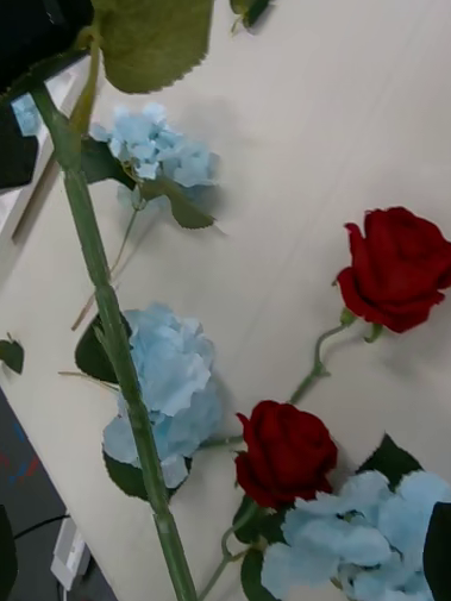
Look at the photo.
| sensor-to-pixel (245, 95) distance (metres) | 0.514 |
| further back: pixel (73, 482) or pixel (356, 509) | pixel (73, 482) |
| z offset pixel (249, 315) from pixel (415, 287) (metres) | 0.142 |
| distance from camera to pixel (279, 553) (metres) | 0.299 |
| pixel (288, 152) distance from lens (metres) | 0.463 |
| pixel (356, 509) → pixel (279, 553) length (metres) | 0.056 |
